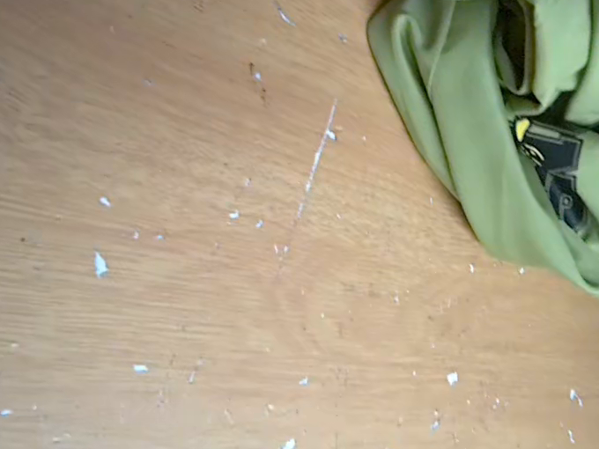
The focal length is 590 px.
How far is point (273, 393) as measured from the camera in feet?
0.855

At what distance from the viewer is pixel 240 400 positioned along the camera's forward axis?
0.252 metres

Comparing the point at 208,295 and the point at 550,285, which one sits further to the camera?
the point at 550,285

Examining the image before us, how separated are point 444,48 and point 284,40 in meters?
0.080

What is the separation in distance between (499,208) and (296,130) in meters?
0.115

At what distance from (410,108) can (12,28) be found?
177 mm

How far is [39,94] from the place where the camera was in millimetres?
215

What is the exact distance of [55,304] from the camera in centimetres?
21.6

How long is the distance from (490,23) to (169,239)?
0.179 m

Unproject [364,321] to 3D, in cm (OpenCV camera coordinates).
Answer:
(3.4, 4.3, 28.8)

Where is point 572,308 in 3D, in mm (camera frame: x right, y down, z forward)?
(186, 53, 385)

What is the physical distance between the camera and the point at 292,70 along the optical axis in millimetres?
271

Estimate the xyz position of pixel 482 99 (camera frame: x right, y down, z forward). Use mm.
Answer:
(91, -57, 278)

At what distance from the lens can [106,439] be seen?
22.4cm

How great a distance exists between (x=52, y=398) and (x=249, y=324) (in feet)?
0.245

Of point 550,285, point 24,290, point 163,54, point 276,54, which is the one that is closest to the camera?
point 24,290

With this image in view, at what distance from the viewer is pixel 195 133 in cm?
24.5

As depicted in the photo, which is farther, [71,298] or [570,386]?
[570,386]

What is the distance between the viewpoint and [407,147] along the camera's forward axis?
0.307 m

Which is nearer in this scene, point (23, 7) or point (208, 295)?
point (23, 7)

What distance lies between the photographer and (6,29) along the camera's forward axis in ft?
0.689

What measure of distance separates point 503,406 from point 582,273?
88 mm

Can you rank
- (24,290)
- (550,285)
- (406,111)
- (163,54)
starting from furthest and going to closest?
(550,285)
(406,111)
(163,54)
(24,290)
